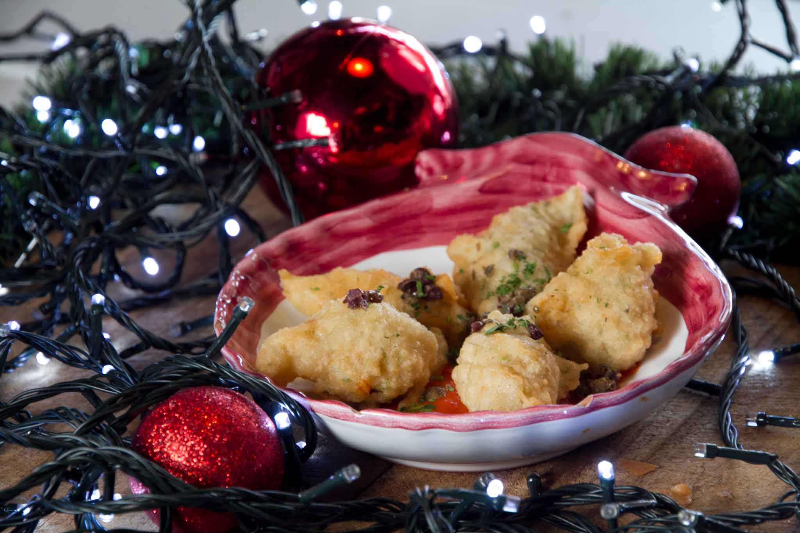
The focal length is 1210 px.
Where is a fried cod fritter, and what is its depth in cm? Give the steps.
Location: (391, 293)
Endpoints: (281, 280), (470, 313)
Span in the image = √((470 − 281)² + (313 − 280)²) = 192 px
Actual span ≈ 7.4 cm
Depth = focal length × actual span / span in the image = 1210 × 7.4 / 192 = 46.6 cm
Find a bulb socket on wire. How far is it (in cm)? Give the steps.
Location: (734, 454)
Endpoints: (694, 449), (777, 459)
Span in the image = √((777 − 694)² + (459 − 449)²) = 84 px
Actual span ≈ 2.7 cm
Depth = focal length × actual span / span in the image = 1210 × 2.7 / 84 = 38.9 cm
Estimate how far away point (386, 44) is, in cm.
55.7
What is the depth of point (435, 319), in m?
0.462
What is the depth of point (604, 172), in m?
0.516
